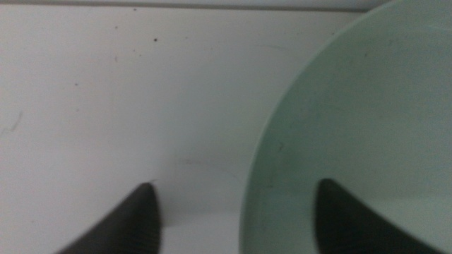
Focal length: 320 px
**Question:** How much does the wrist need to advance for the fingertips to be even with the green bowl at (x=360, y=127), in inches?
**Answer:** 1.2

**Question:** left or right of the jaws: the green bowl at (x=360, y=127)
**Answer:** right

